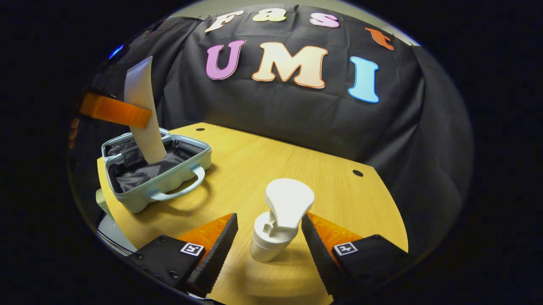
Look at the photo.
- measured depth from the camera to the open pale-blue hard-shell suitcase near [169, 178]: 9.9 inches.
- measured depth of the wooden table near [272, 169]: 19.0 inches.
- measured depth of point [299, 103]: 25.4 inches.
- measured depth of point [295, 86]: 24.0 inches.
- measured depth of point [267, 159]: 21.4 inches.
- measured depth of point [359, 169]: 23.0 inches.
